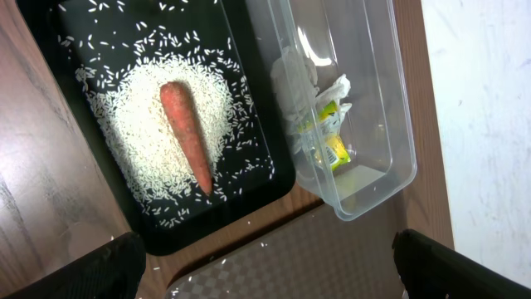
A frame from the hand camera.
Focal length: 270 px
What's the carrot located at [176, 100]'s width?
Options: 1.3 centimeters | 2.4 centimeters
2.4 centimeters
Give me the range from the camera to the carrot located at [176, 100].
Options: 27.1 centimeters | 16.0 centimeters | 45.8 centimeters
27.1 centimeters
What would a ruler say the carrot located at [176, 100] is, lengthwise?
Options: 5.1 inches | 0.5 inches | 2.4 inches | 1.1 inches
5.1 inches
